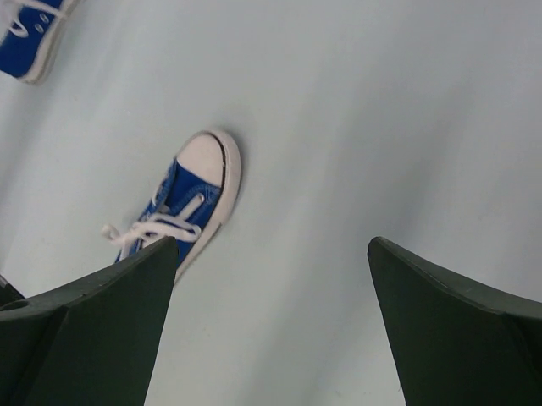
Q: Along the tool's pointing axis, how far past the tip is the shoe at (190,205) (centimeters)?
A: 14.4
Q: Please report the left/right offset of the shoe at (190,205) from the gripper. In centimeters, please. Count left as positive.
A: 8.9
